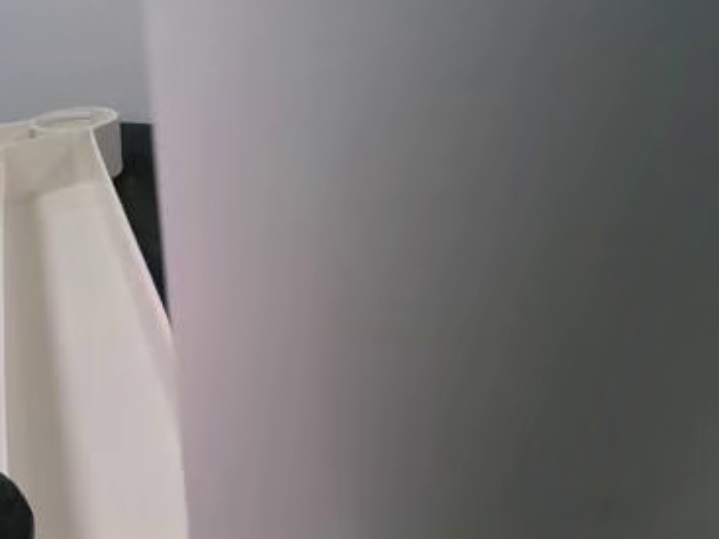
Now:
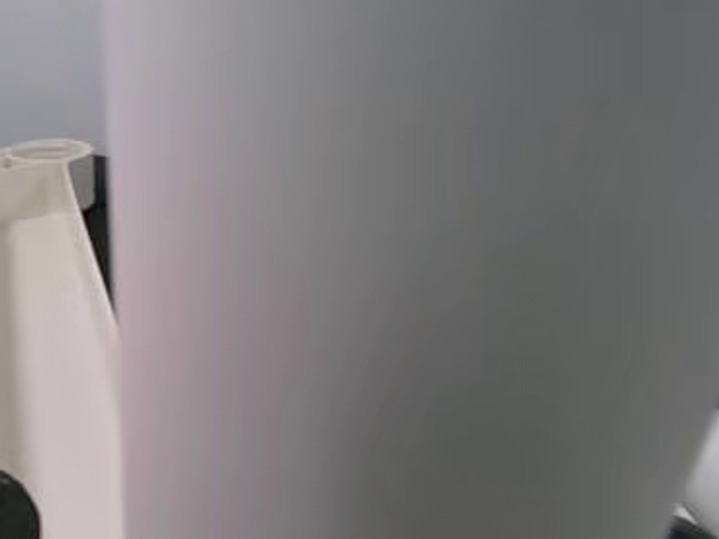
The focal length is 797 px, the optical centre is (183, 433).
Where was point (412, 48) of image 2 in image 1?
out of view
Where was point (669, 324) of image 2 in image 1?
out of view
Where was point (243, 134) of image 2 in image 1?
out of view
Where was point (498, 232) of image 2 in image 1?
out of view
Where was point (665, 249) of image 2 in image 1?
out of view
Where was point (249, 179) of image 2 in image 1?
out of view
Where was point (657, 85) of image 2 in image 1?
out of view
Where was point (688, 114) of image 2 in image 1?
out of view
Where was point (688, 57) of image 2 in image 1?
out of view
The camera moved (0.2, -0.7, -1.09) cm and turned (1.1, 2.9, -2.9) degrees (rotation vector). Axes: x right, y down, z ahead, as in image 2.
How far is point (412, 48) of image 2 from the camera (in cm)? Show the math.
Same point in image 1: out of view, so can't triangulate
Estimated depth ~ 4.0 cm
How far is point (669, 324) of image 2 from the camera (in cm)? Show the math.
Same point in image 1: out of view, so can't triangulate
Estimated depth ~ 4.9 cm
